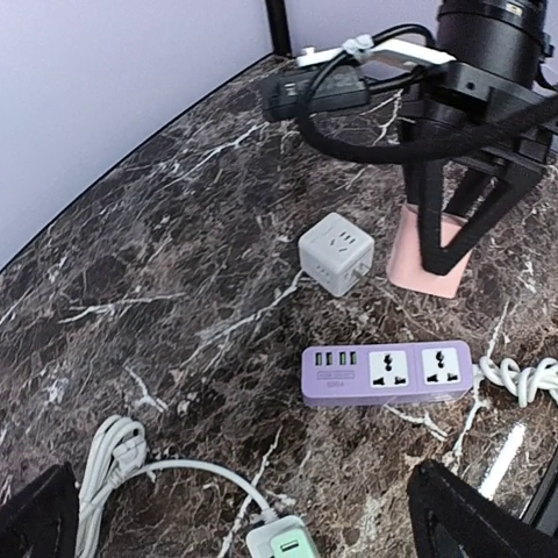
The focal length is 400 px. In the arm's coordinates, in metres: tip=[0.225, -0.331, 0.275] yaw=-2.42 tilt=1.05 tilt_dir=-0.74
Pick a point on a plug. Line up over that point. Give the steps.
Plug: at (335, 249)
Spot straight below the gripper: (301, 515)
Offset right in the image ≈ 0.053 m
Offset up in the image ≈ 0.234 m
Image right, in the arm's axes = (cos(yaw), sin(yaw)) = (cos(-2.42), sin(-2.42)) = (-0.751, -0.661)
Image up, in the arm's axes = (-sin(yaw), cos(yaw)) = (0.661, -0.751)
Move = offset right × image right + offset up × image up = 0.053 × (-0.751, -0.661) + 0.234 × (0.661, -0.751) = (0.115, -0.211) m
Goal = tip + move = (0.225, -0.331) + (0.115, -0.211) = (0.340, -0.542) m
Distance to move = √(0.115² + (-0.211)²) = 0.240 m
Lined up to begin with (within 0.02 m)? 0.240 ≥ 0.02, so no
